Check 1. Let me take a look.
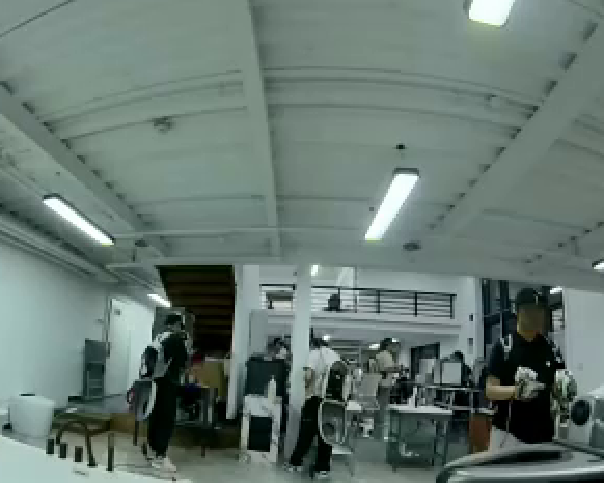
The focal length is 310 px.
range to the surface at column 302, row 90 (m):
2.1
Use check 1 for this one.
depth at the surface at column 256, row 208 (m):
3.5
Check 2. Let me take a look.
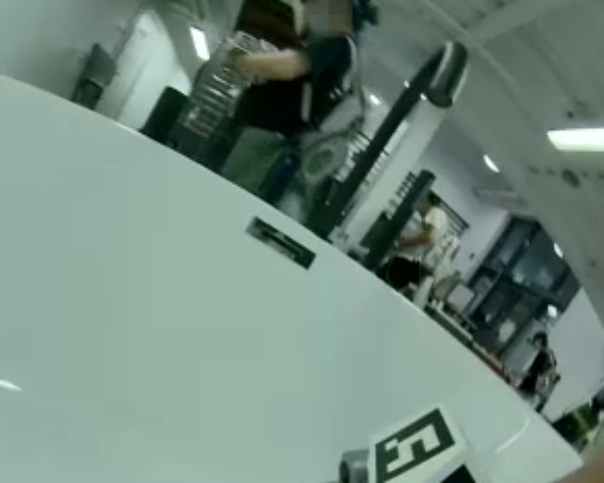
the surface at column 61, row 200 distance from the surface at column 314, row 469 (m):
0.6
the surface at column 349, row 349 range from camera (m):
0.5
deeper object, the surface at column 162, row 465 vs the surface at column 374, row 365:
surface at column 374, row 365
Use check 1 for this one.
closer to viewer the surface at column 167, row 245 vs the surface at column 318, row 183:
surface at column 318, row 183
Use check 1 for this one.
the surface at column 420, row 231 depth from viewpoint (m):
3.9
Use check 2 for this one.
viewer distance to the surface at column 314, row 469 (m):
0.5
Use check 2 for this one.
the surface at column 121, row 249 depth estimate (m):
0.4
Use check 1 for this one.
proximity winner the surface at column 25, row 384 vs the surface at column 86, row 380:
surface at column 25, row 384
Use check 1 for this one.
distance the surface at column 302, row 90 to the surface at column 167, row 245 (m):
3.1
